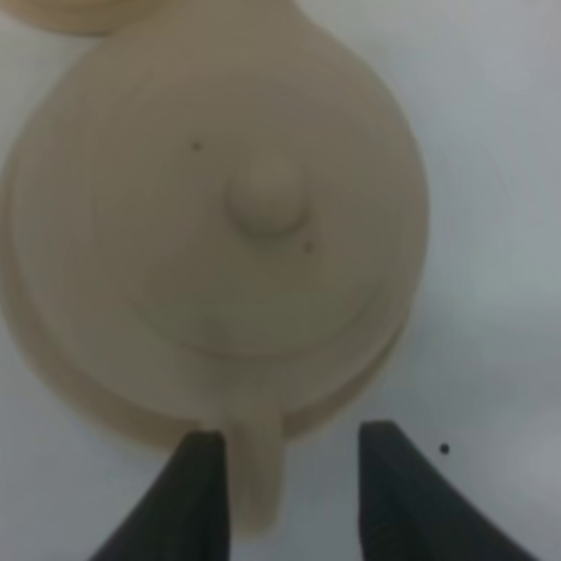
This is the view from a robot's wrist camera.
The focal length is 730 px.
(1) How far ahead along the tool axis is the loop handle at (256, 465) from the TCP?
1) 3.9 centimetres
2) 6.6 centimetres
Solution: 2
